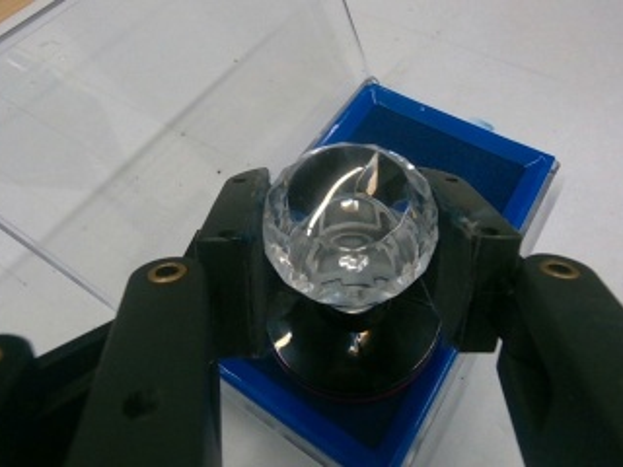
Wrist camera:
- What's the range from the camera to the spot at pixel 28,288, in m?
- About 0.165 metres
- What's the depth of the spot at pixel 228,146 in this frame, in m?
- About 0.194 metres
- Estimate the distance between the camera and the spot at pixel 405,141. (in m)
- About 0.169 metres
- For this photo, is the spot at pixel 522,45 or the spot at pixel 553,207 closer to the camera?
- The spot at pixel 553,207
